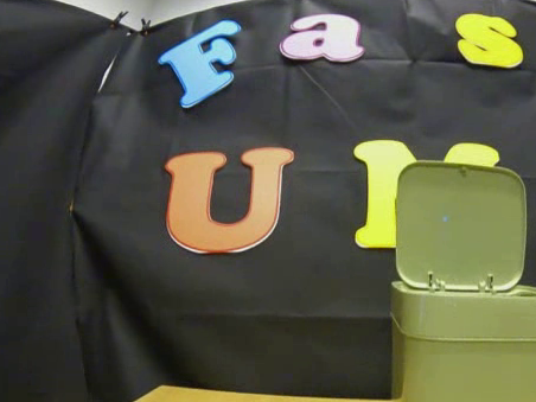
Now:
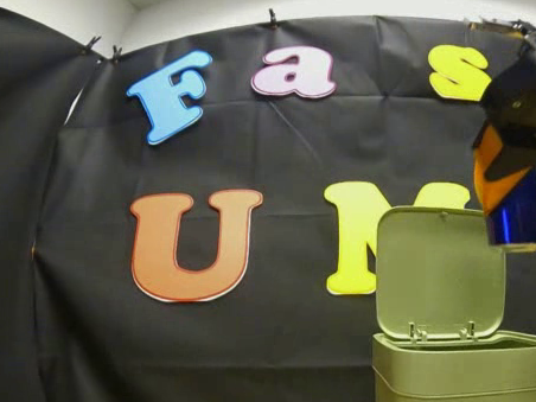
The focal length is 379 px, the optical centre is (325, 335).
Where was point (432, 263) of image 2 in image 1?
[451, 216]
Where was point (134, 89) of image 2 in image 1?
[165, 57]
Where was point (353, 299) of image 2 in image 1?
[381, 252]
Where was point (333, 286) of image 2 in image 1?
[362, 239]
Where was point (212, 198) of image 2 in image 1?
[245, 156]
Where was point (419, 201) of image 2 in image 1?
[447, 159]
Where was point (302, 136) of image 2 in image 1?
[332, 98]
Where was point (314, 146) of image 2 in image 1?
[344, 107]
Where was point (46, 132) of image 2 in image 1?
[80, 100]
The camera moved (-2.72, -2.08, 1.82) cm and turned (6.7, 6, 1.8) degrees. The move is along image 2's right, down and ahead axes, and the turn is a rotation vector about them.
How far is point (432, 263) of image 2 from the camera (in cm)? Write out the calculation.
Same point in image 1: (451, 216)
Lens distortion: too large to triangulate
Estimated depth ≈ 46.5 cm
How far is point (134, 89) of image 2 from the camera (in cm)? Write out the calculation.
Same point in image 1: (165, 57)
Lens distortion: too large to triangulate
Estimated depth ≈ 70.7 cm
